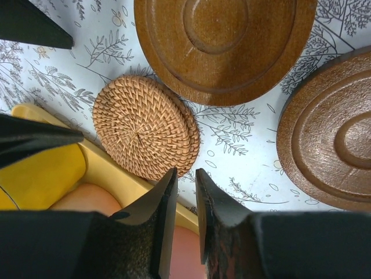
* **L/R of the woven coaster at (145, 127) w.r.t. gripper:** left
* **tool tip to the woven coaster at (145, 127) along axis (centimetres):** 5
